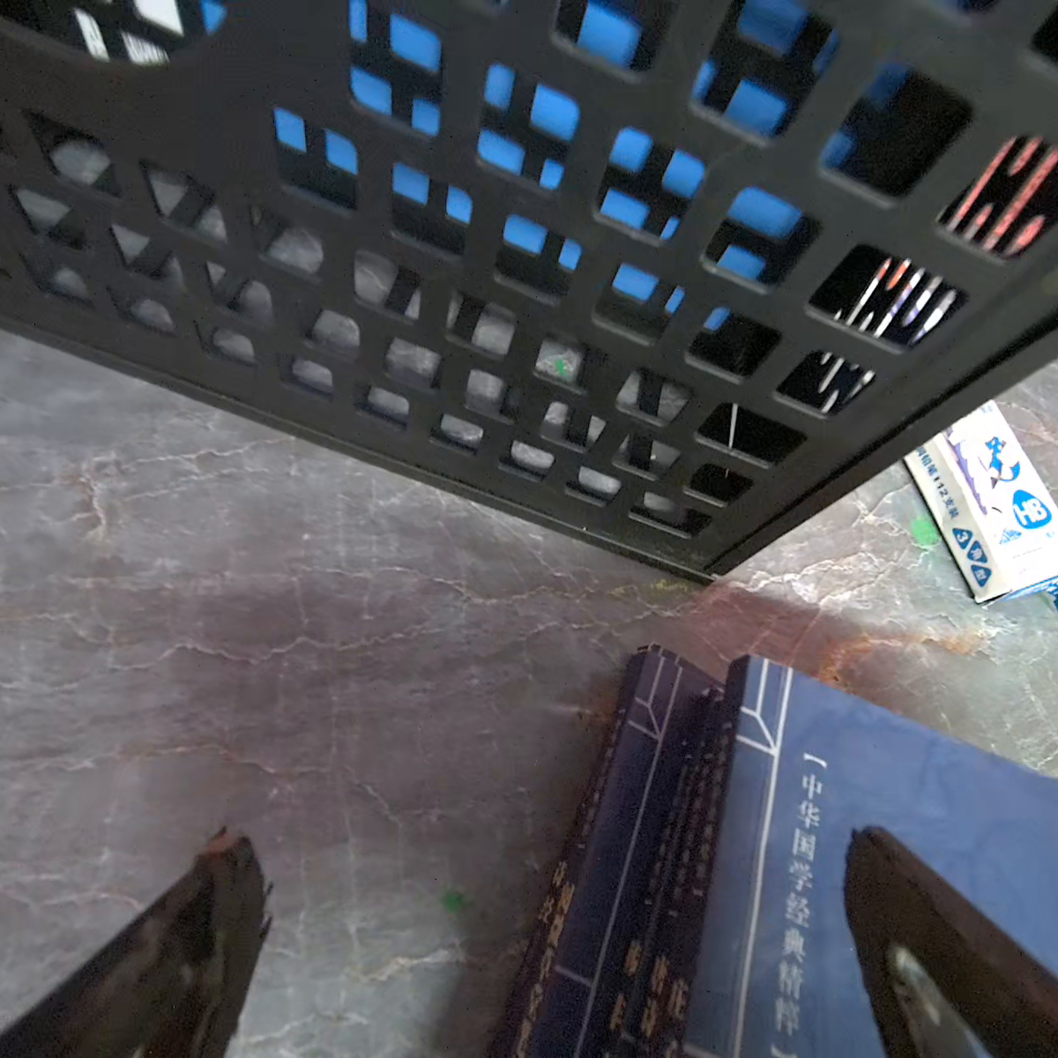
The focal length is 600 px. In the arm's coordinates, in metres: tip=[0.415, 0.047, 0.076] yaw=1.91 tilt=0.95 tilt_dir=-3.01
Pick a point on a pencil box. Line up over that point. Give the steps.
Pencil box: pixel (997, 503)
Where the gripper would land: (484, 852)
Gap right in the image ~ 0.197 m
Gap up in the image ~ 0.114 m
Image right, in the arm's axes = (cos(yaw), sin(yaw)) = (cos(1.91), sin(1.91)) = (-0.333, 0.943)
Image up, in the arm's axes = (-sin(yaw), cos(yaw)) = (-0.943, -0.333)
Move = gap right * image right + gap up * image up = 0.197 * (-0.333, 0.943) + 0.114 * (-0.943, -0.333) = (-0.173, 0.148) m
New position = tip + move = (0.415, 0.047) + (-0.173, 0.148) = (0.242, 0.195) m
Length of the move = sqrt((-0.173)**2 + 0.148**2) = 0.228 m
Lined up before moving (within 0.02 m)? 0.228 >= 0.02, so no
